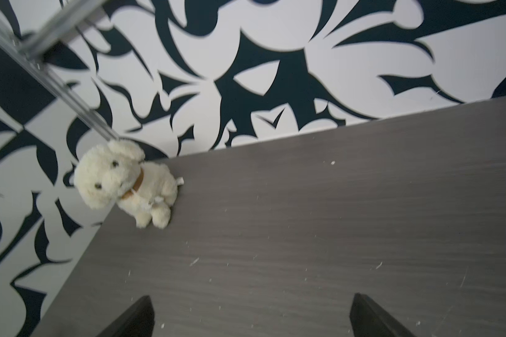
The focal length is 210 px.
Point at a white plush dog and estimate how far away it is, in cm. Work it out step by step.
Location: (122, 186)
Opposite edges: (118, 206), (141, 148)
Size in the image = sqrt((141 - 118)^2 + (206 - 148)^2) = 62 px
Real size: about 14.1 cm
Depth = focal length * real size / size in the image = 210 * 14.1 / 62 = 47.8 cm
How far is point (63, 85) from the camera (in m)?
0.644
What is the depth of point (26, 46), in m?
0.529
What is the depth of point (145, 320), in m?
0.088
